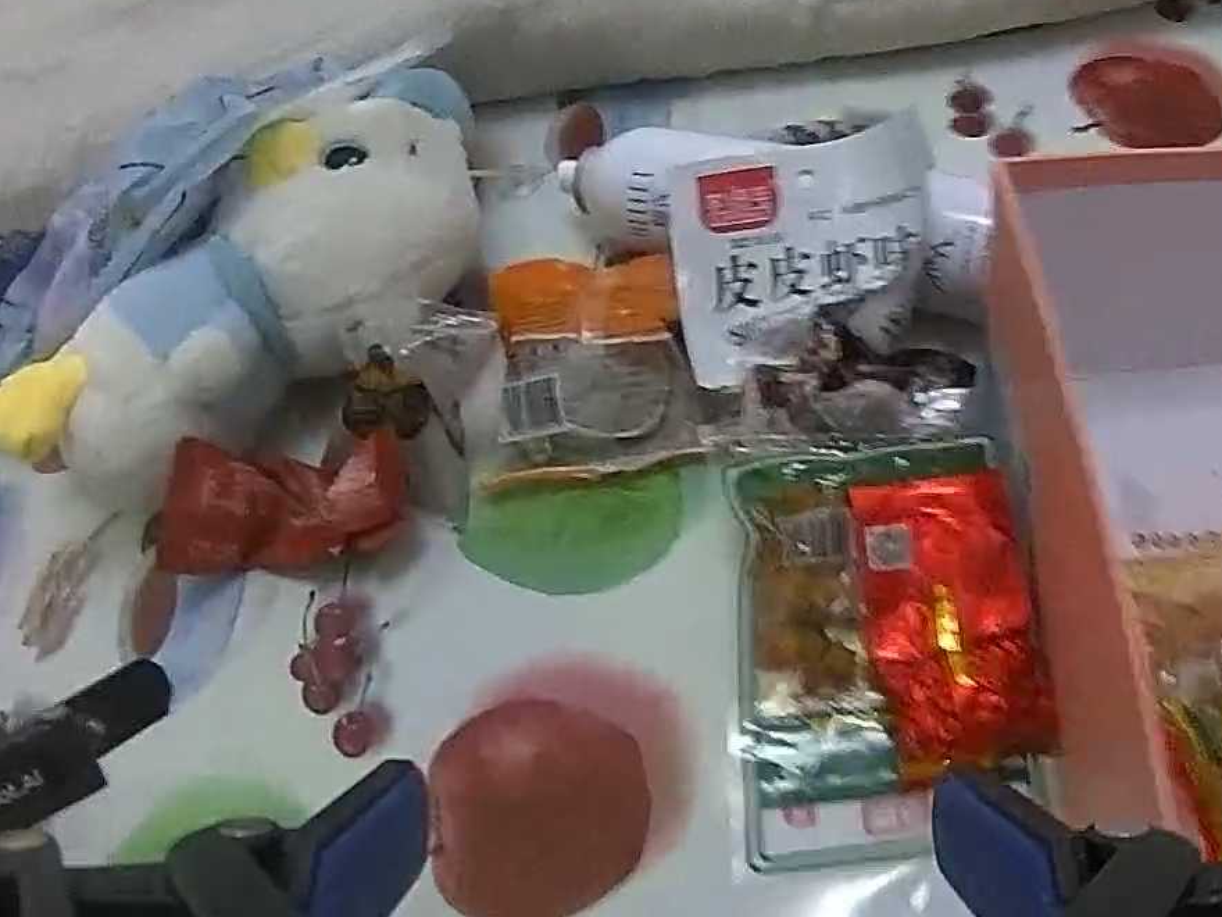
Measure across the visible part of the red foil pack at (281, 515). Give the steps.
Real size ≈ 5.0 cm
Edges: (279, 455), (283, 572)
Size in pixels = √((283 - 279)² + (572 - 455)²) = 117 px
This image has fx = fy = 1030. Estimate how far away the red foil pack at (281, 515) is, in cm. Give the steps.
Depth = focal length · real size / size in pixels = 1030 · 5.0 / 117 = 44.0 cm
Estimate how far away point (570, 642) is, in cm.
38.3
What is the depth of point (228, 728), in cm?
38.8
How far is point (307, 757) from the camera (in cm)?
37.6
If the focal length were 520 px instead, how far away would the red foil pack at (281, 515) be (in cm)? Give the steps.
Depth = focal length · real size / size in pixels = 520 · 5.0 / 117 = 22.2 cm
